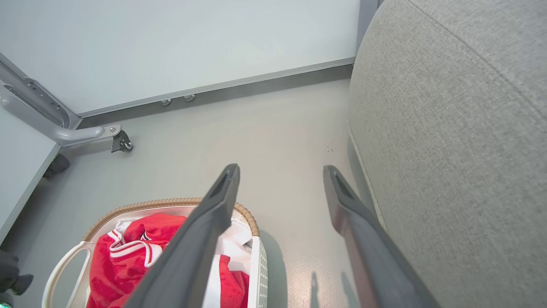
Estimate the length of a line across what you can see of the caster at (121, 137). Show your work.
True size ≈ 6.8 cm
Edges: (121, 130), (122, 151)
Apparent size = √((122 - 121)² + (151 - 130)²) = 21 px
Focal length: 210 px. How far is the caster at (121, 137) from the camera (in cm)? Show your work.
Distance from the camera = focal length × true size / apparent size = 210 × 6.8 / 21 = 68.0 cm
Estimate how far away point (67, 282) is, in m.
0.471
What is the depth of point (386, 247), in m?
0.065
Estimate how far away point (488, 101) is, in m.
0.135
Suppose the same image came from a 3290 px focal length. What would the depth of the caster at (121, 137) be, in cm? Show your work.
Distance from the camera = focal length × true size / apparent size = 3290 × 6.8 / 21 = 1065.3 cm
